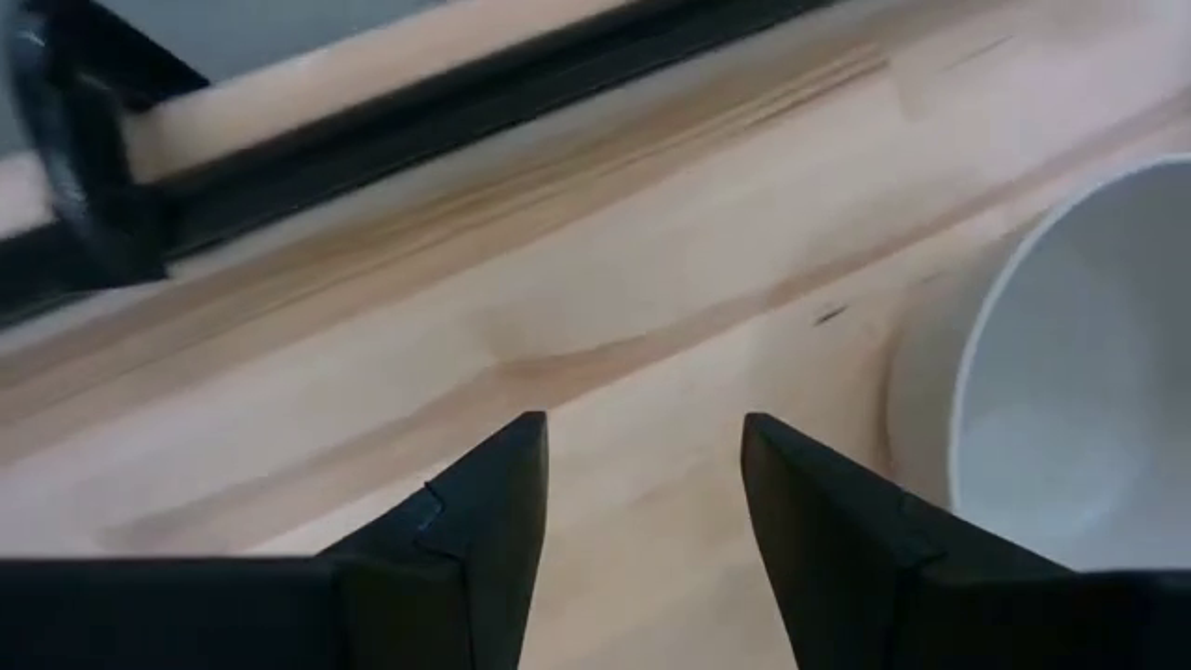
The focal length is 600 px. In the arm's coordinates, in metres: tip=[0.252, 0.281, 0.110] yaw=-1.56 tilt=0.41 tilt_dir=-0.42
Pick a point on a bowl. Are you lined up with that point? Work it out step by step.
Bowl: pixel (1098, 389)
Where the gripper would land: (575, 400)
Gap right in the picture ≈ 0.223 m
Gap up in the picture ≈ 0.000 m
Picture right, in the arm's axes = (cos(yaw), sin(yaw)) = (cos(-1.56), sin(-1.56)) = (0.011, -1.000)
Picture up, in the arm's axes = (-sin(yaw), cos(yaw)) = (1.000, 0.011)
Move = gap right × picture right + gap up × picture up = 0.223 × (0.011, -1.000) + 0.000 × (1.000, 0.011) = (0.002, -0.223) m
Goal = tip + move = (0.252, 0.281) + (0.002, -0.223) = (0.254, 0.058) m
Length of the move = √(0.002² + (-0.223)²) = 0.223 m
Lined up (within 0.02 m)? 0.223 ≥ 0.02, so no
